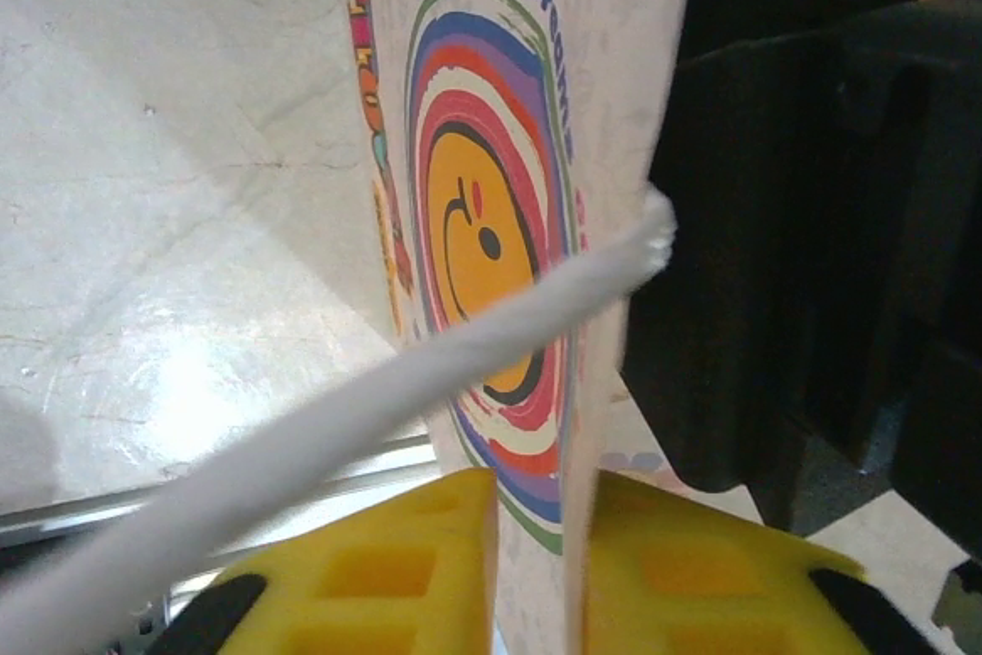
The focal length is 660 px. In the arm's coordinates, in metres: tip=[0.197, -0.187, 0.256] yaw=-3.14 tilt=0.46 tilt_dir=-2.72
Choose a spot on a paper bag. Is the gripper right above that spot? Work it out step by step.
Paper bag: at (506, 184)
Spot straight below the gripper: (313, 203)
Offset right in the picture ≈ 0.014 m
Offset up in the picture ≈ 0.038 m
Picture right, in the arm's axes = (cos(yaw), sin(yaw)) = (cos(-3.14), sin(-3.14)) = (-1.000, -0.002)
Picture up, in the arm's axes = (-sin(yaw), cos(yaw)) = (0.002, -1.000)
Move = offset right · picture right + offset up · picture up = 0.014 · (-1.000, -0.002) + 0.038 · (0.002, -1.000) = (-0.014, -0.038) m
Goal = tip + move = (0.197, -0.187) + (-0.014, -0.038) = (0.183, -0.225) m
Length of the move = √((-0.014)² + (-0.038)²) = 0.040 m
Lined up (within 0.02 m)? 0.040 ≥ 0.02, so no
